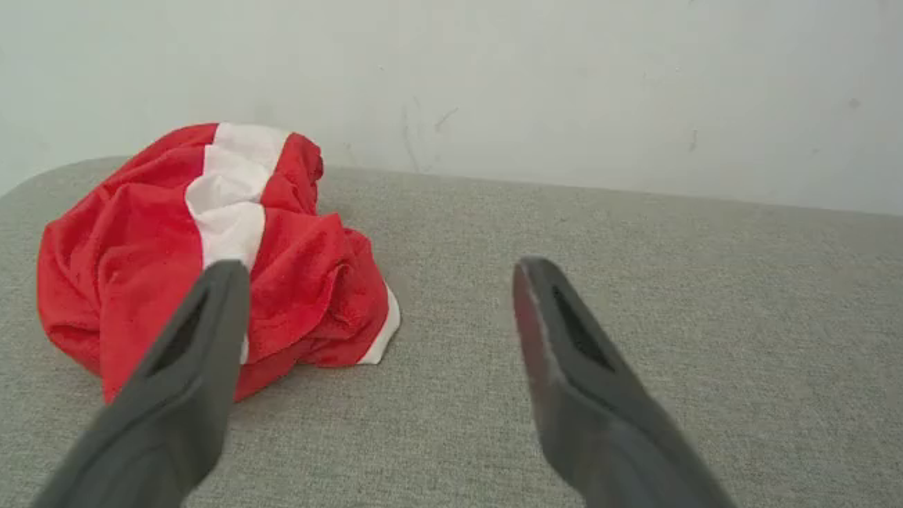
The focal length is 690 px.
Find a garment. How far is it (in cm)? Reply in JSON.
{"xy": [209, 200], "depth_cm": 34.6}
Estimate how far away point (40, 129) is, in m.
0.731
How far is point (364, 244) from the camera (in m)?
0.351
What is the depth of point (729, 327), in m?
0.339
